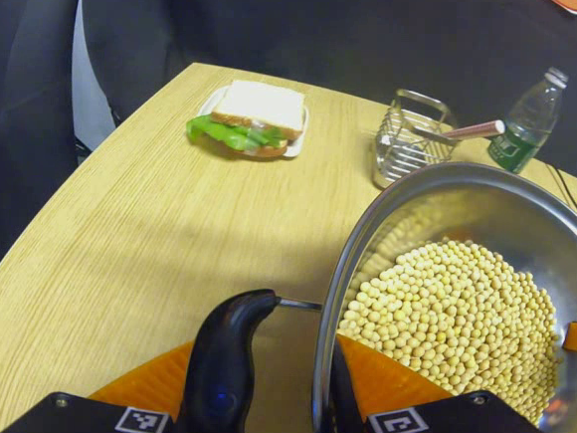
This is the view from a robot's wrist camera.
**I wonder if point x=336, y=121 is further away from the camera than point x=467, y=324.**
Yes

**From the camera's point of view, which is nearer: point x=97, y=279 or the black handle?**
The black handle is in front.

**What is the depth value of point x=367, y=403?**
Roughly 8.5 centimetres from the viewpoint.

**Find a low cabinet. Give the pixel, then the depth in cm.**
No low cabinet in view, so I can't say.

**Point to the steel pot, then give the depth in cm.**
x=504, y=205, 20.4 centimetres

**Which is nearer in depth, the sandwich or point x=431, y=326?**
Point x=431, y=326 is nearer the lens.

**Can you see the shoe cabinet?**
No

